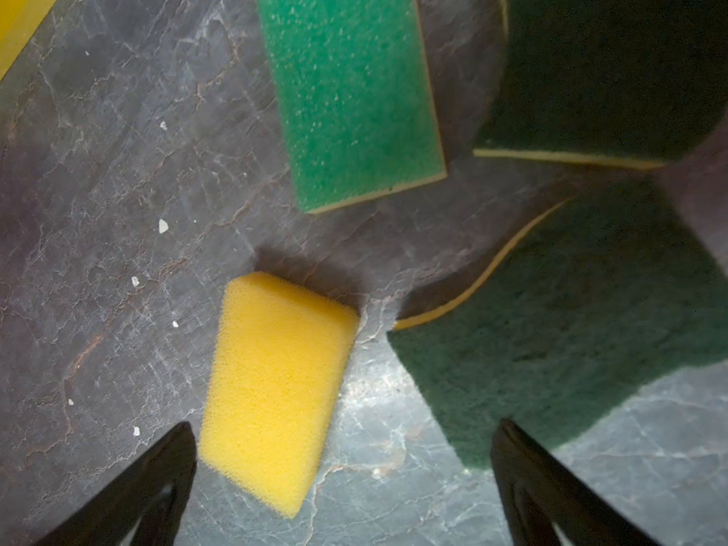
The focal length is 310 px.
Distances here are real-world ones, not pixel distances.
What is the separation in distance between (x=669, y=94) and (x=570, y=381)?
9.5 centimetres

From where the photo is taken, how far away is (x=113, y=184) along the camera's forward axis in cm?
20.0

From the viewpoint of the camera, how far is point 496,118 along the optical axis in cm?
11.5

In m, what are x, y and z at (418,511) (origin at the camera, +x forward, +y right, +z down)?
(0.176, 0.029, 0.124)

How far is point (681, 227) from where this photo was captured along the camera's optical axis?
0.359 ft

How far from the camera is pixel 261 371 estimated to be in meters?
0.158

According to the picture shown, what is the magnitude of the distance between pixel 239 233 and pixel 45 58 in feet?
0.650

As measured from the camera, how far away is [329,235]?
0.539 feet

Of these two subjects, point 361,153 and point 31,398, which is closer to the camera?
point 361,153

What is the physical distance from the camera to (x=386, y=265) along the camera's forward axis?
0.521ft

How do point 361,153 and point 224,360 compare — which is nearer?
point 361,153

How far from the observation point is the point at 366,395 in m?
0.173

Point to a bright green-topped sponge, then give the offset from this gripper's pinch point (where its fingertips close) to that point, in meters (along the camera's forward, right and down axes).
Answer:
[358,99], offset (0.034, 0.006, -0.118)

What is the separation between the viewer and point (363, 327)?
167 mm

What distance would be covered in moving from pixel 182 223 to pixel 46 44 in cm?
16.5

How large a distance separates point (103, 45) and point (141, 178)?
8.4 centimetres

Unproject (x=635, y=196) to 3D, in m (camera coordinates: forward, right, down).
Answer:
(0.111, 0.091, -0.024)

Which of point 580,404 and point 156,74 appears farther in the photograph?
point 156,74
